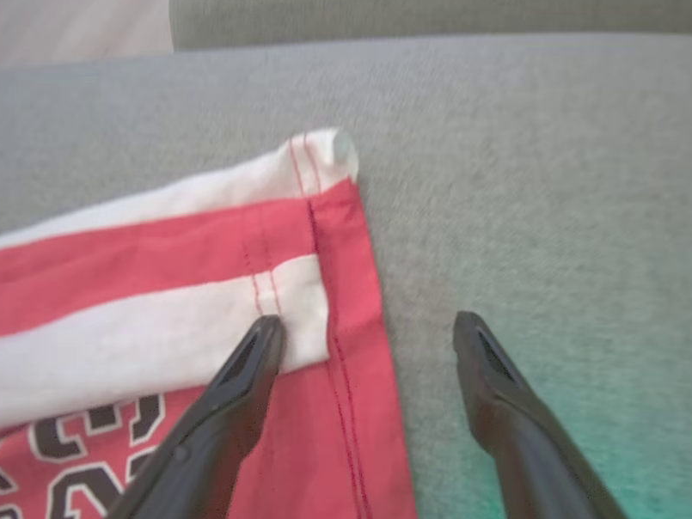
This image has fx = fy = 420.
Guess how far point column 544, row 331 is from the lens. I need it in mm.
Roughly 106 mm.

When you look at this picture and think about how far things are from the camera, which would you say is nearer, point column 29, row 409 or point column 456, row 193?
Point column 29, row 409.

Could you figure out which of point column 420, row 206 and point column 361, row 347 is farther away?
Point column 420, row 206.

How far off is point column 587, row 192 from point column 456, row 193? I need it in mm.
Roughly 39 mm.

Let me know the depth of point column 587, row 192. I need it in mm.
Roughly 129 mm.

